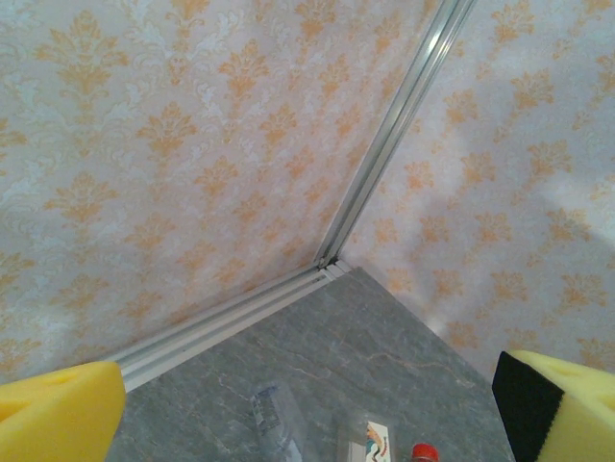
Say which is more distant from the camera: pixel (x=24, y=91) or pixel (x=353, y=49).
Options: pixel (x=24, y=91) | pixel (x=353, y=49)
pixel (x=353, y=49)
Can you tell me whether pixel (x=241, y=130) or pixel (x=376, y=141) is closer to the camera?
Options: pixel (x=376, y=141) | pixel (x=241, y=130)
pixel (x=241, y=130)
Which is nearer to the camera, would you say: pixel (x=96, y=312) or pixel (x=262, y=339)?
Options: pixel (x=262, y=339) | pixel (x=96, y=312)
pixel (x=96, y=312)
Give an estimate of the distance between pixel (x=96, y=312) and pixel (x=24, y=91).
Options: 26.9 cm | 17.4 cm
26.9 cm
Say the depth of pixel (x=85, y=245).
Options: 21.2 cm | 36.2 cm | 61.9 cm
36.2 cm
